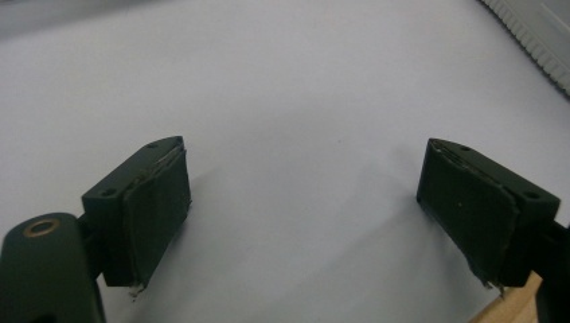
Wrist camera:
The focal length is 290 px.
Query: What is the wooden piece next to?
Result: The right gripper finger
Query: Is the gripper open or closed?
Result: Open
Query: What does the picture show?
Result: Two dark gripper fingers are spread over a mostly empty pale surface, with a grey ribbed-edged object at the top right and a bit of wood at the bottom right.
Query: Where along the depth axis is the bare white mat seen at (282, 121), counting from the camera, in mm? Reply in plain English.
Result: The bare white mat seen at (282, 121) has a depth from the camera of 123 mm.
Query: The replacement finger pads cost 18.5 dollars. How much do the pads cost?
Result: 18.5 dollars
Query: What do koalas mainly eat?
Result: Koalas mainly eat eucalyptus leaves.
